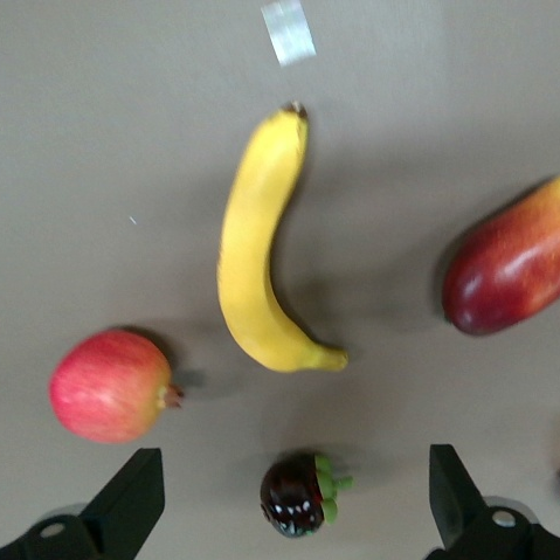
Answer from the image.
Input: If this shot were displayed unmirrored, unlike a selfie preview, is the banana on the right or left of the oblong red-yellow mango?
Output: left
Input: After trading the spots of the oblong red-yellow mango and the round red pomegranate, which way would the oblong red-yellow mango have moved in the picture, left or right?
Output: left
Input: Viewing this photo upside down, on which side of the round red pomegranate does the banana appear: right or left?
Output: left
